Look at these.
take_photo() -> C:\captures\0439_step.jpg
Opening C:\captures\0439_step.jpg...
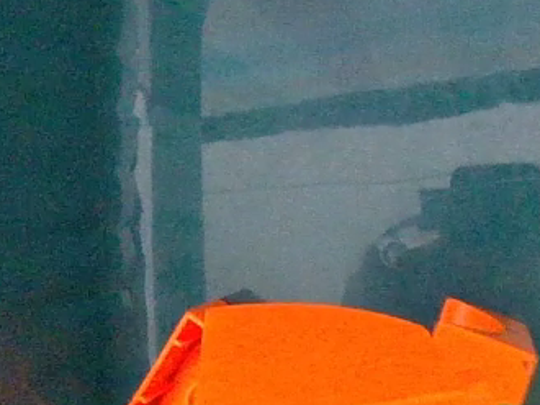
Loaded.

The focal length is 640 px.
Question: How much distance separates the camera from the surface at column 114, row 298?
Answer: 167mm

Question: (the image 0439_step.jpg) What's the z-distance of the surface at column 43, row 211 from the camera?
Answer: 148mm

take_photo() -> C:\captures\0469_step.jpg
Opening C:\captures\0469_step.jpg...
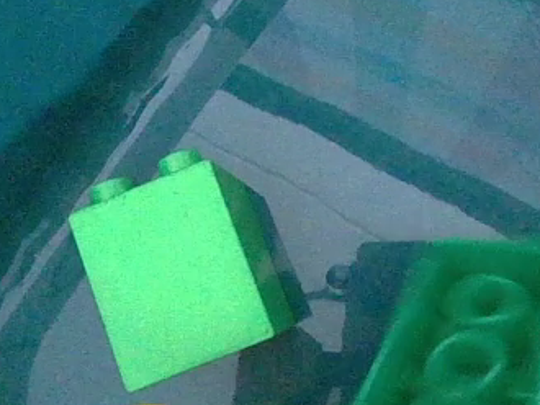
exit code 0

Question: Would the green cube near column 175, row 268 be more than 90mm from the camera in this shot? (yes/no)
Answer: Yes

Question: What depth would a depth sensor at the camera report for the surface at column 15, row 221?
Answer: 160mm

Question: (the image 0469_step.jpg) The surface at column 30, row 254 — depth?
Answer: 166mm

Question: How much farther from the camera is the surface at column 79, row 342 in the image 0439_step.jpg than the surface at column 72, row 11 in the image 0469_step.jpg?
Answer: 21mm

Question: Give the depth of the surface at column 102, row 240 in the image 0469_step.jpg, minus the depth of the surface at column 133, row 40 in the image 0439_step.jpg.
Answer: -36mm

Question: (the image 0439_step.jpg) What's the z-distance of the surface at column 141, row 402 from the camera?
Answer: 153mm

